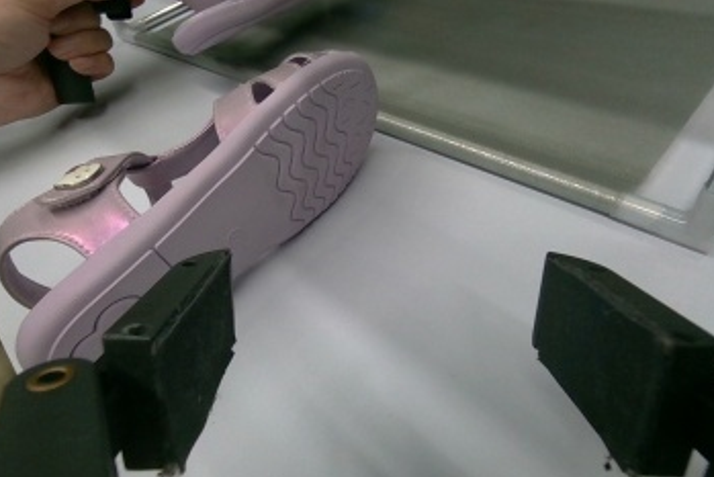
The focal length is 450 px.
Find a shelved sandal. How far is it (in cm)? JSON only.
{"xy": [264, 168], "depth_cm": 16.5}
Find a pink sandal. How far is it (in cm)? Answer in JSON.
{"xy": [207, 23], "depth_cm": 27.5}
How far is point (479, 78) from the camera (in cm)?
26.6
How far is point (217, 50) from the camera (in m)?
0.361
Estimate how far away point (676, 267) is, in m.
0.163
